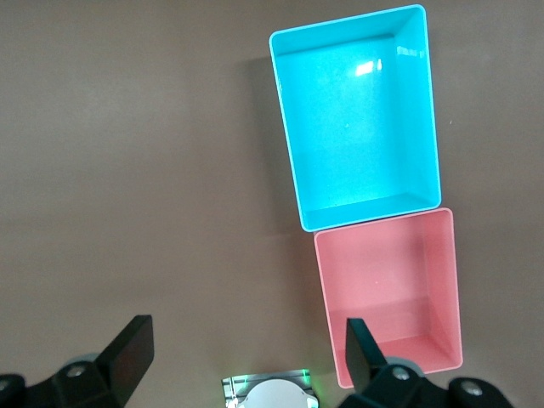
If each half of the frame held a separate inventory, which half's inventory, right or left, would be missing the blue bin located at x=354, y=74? left
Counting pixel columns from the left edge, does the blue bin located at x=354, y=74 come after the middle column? yes
